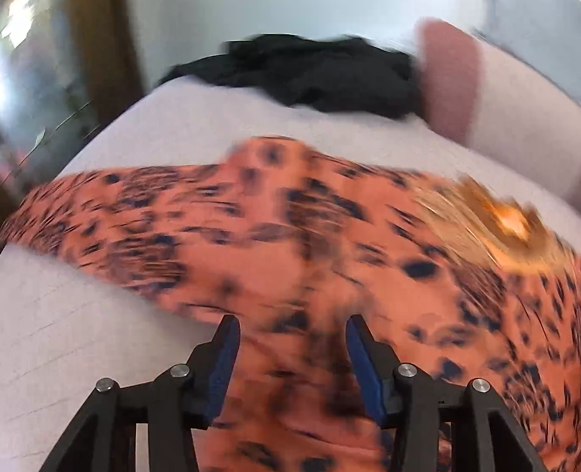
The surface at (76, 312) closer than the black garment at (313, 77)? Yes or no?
Yes.
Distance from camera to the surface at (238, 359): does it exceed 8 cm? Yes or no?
Yes.
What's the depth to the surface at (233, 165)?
22.3 cm.
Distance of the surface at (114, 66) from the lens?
53.3 cm.
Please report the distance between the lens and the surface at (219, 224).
19.3 cm.
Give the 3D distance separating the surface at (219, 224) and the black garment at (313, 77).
25.9 cm.
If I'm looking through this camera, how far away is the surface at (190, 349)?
14.8 cm.
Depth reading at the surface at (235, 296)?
15.4 cm.
